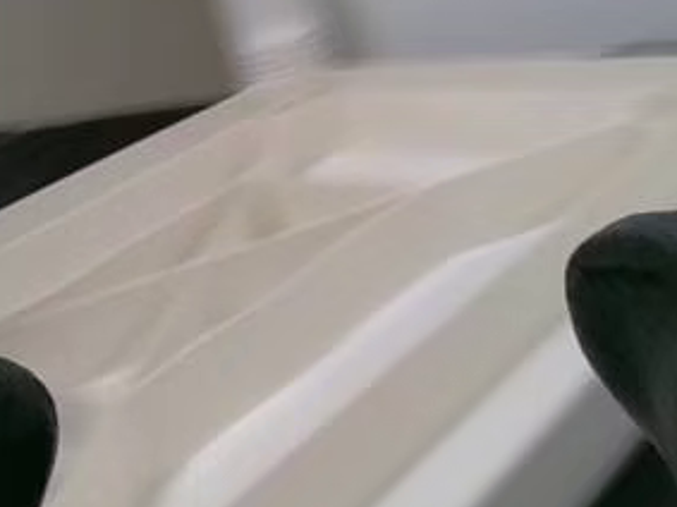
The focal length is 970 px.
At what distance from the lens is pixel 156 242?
1.579 ft

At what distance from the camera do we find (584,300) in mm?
106

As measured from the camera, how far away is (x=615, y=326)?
0.325 feet

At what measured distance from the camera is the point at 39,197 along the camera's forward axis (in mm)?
519

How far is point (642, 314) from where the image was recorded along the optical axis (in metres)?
0.093
